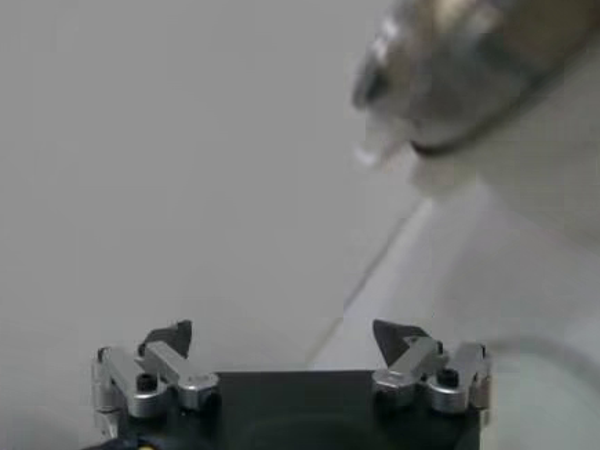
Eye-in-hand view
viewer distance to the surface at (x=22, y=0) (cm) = 62.4
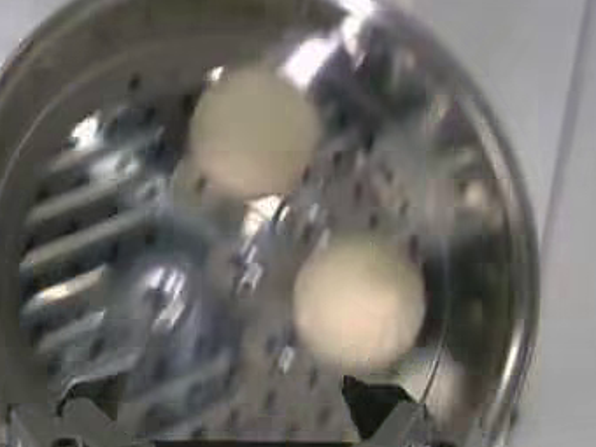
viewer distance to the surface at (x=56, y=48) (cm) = 26.7
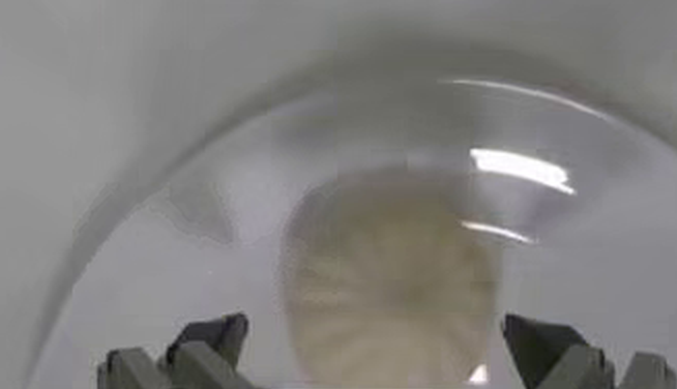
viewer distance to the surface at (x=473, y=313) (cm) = 27.5
